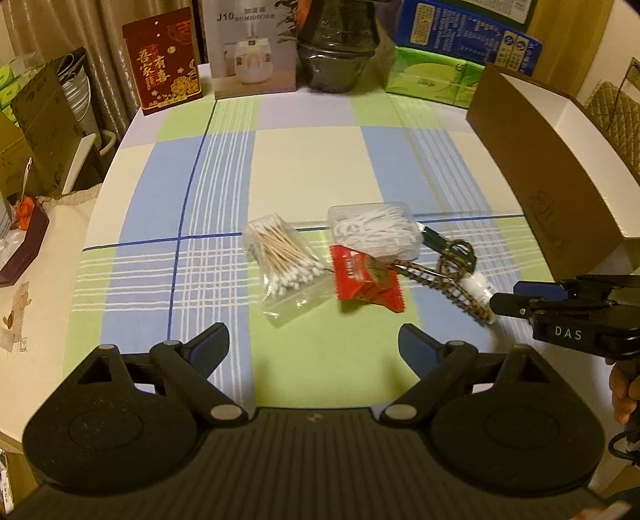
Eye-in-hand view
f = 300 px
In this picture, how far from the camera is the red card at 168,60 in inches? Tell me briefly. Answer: Depth: 13.1 inches.
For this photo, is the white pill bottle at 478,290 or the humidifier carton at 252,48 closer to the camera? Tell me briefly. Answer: It's the white pill bottle.
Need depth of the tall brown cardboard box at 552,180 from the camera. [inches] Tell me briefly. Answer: Maybe 10.4 inches.
